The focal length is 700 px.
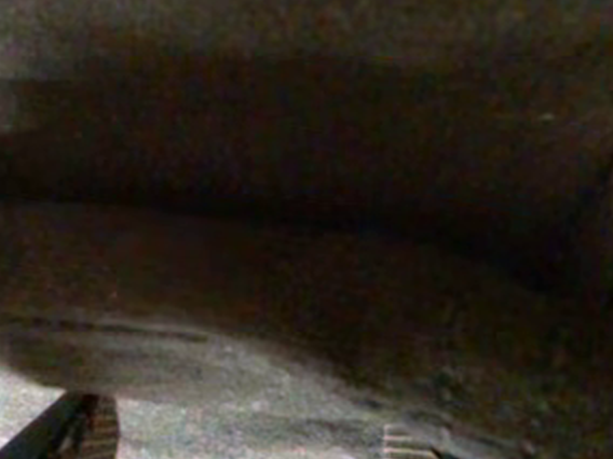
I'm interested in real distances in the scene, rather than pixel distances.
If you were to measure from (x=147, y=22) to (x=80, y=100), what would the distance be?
13 millimetres

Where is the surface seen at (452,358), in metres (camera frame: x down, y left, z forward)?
(0.012, -0.013, 0.067)

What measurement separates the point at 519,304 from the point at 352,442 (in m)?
0.043

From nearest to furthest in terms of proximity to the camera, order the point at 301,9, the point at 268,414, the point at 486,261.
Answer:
1. the point at 301,9
2. the point at 486,261
3. the point at 268,414

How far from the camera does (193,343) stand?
7.9cm

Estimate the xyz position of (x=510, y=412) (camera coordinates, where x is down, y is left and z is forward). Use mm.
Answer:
(16, -18, 66)

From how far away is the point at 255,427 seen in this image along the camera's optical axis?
10.2cm

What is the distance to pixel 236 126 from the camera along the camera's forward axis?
0.212ft

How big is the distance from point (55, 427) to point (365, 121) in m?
0.048

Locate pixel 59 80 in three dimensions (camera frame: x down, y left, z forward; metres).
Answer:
(-0.014, 0.023, 0.064)

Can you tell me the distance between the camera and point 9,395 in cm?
10.5

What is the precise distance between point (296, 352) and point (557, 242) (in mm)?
28

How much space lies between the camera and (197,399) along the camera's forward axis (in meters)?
0.092

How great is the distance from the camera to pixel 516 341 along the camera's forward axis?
0.067 meters

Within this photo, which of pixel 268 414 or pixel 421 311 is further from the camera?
pixel 268 414

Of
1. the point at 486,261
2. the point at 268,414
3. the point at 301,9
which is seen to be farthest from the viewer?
the point at 268,414

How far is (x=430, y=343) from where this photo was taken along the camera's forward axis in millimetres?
68

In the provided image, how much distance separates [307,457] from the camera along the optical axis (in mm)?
106

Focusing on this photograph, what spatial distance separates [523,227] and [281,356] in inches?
1.06

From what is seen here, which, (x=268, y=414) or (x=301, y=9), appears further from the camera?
(x=268, y=414)

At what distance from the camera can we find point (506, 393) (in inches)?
2.62

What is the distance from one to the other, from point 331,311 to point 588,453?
0.084ft
